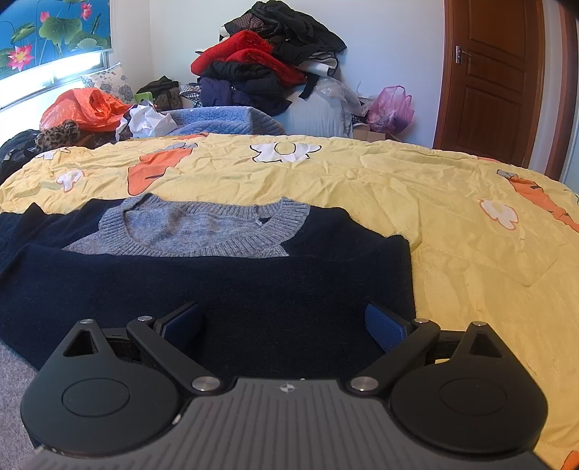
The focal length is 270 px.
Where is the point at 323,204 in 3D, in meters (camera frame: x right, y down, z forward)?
(0.034, -0.034, 0.243)

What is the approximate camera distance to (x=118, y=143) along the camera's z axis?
19.62 inches

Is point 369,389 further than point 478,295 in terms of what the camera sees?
No

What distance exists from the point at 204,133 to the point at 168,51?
7.825 feet

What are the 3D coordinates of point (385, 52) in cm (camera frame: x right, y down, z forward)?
(71.3, -135.6, 148.3)

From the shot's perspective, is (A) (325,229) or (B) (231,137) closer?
(A) (325,229)

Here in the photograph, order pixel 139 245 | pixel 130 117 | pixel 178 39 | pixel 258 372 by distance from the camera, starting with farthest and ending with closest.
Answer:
pixel 178 39 → pixel 130 117 → pixel 139 245 → pixel 258 372

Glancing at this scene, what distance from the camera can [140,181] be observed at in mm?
302

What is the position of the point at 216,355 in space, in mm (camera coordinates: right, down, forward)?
(-32, 53, 113)

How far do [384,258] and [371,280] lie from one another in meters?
0.030

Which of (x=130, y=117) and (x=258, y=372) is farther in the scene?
(x=130, y=117)

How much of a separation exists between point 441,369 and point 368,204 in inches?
7.89

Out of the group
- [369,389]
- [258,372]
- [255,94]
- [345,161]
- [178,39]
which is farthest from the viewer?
[178,39]

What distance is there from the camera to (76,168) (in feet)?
1.278

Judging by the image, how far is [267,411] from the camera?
48mm

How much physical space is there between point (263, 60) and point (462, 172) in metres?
1.314

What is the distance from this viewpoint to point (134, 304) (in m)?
0.132

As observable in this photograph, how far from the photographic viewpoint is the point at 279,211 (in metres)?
0.231

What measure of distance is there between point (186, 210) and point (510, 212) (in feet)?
1.163

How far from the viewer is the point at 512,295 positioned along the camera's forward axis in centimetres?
14.2

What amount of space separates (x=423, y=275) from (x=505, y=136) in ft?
7.202

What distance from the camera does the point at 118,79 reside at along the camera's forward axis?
1.537 meters

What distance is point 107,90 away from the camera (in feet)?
4.786
